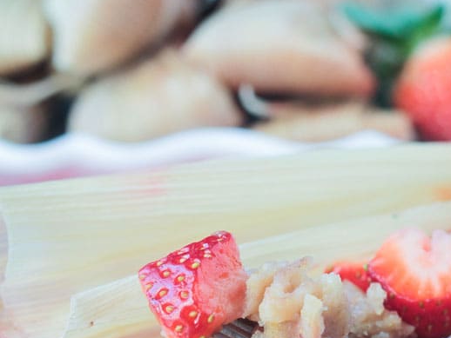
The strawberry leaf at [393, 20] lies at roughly 0.526 metres from the camera.
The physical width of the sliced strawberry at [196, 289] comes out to 0.024 metres.
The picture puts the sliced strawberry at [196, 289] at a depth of 0.317 metres.
